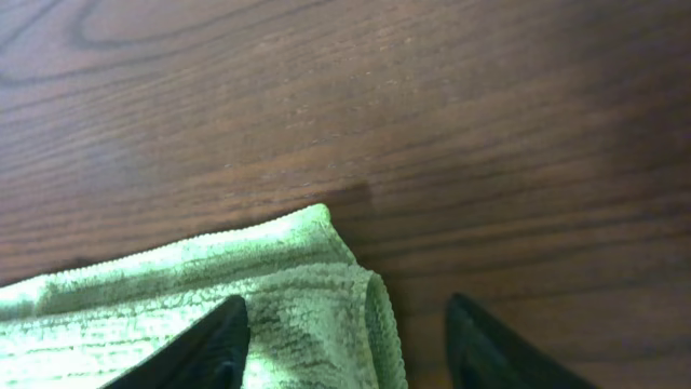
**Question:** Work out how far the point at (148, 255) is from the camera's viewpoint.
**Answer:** approximately 14.1cm

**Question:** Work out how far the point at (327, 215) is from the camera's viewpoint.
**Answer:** approximately 11.7cm

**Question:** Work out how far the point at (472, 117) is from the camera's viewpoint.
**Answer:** approximately 11.8cm

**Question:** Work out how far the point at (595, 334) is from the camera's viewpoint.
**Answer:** approximately 9.3cm

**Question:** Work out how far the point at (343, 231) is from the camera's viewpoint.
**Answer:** approximately 12.4cm

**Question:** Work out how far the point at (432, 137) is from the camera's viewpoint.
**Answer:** approximately 12.1cm

